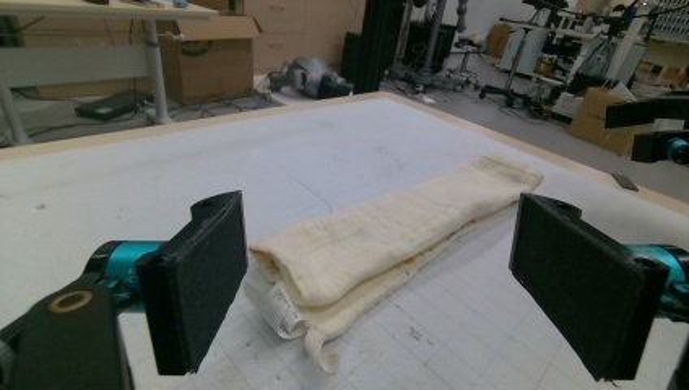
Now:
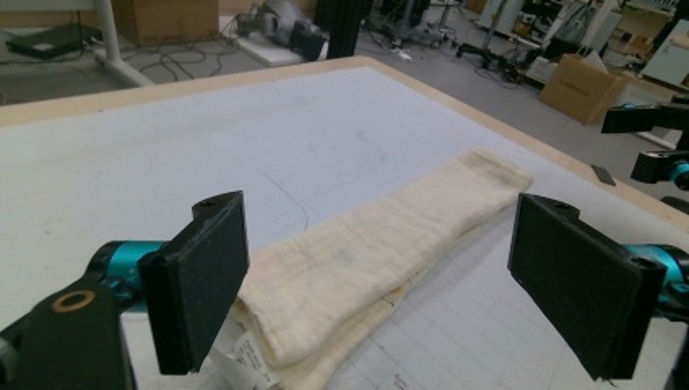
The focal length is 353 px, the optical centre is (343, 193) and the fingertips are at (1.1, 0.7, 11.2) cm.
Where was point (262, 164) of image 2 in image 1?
[291, 171]
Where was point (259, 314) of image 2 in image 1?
[288, 265]
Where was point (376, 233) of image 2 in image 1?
[391, 216]
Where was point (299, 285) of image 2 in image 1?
[323, 253]
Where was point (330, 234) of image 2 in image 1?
[351, 216]
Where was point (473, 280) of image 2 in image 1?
[485, 259]
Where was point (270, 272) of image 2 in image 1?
[298, 241]
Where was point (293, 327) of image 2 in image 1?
[318, 281]
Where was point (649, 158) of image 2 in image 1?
[645, 139]
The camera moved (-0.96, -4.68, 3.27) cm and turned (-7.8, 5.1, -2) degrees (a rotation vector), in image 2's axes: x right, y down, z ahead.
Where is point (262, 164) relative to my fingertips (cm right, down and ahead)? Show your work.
Same point in image 1: (291, 171)
Lens distortion: small
Without the rotation = (291, 171) rotated by (7.8, -5.1, 2) degrees = (259, 119)
Shift in y = 119 − 164 = -45 px
Pixels from centre = 119 − 193 = -74 px
Depth = (focal length × move down − pixels from centre × move ahead) ÷ shift = (353 × (-4.68) − (-74) × 3.27) ÷ (-45) = (-1652.04 − (-241.98)) ÷ (-45) = -1410.06 ÷ (-45) = 31.3 cm
Right of the camera = (x − centre x) × depth ÷ focal length = (262 − 343) × 31.3 ÷ 353 = -7.2 cm
Down from the camera = (y − centre y) × depth ÷ focal length = (164 − 193) × 31.3 ÷ 353 = -2.6 cm
Offset = (right, down, depth) − fingertips = (-7.2, -2.6, 31.3) − (1.1, 0.7, 11.2) = (-8.3, -3.3, 20.1) cm
Is that point where the fingertips would close? no
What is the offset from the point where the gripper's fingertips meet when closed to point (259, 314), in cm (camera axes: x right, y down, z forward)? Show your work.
Same point in image 1: (288, 265)
Lens distortion: small
Without the rotation = (288, 265) rotated by (7.8, -5.1, 2) degrees = (255, 214)
Shift in y = 214 − 314 = -100 px
Pixels from centre = 214 − 193 = 21 px
Depth = (focal length × move down − pixels from centre × move ahead) ÷ shift = (353 × (-4.68) − 21 × 3.27) ÷ (-100) = (-1652.04 − 68.67) ÷ (-100) = -1720.71 ÷ (-100) = 17.2 cm
Right of the camera = (x − centre x) × depth ÷ focal length = (259 − 343) × 17.2 ÷ 353 = -4.1 cm
Down from the camera = (y − centre y) × depth ÷ focal length = (314 − 193) × 17.2 ÷ 353 = 5.9 cm
Offset = (right, down, depth) − fingertips = (-4.1, 5.9, 17.2) − (1.1, 0.7, 11.2) = (-5.2, 5.2, 6.0) cm
Is that point where the fingertips would close? no
